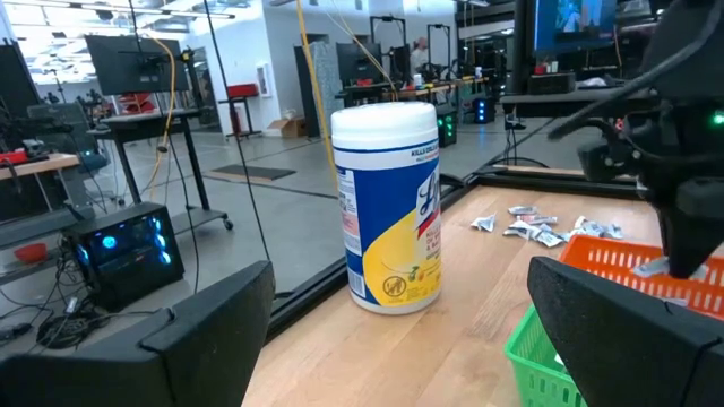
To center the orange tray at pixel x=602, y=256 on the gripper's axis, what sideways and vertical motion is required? right: 24.4cm, down: 12.8cm
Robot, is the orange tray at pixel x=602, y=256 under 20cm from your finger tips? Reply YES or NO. NO
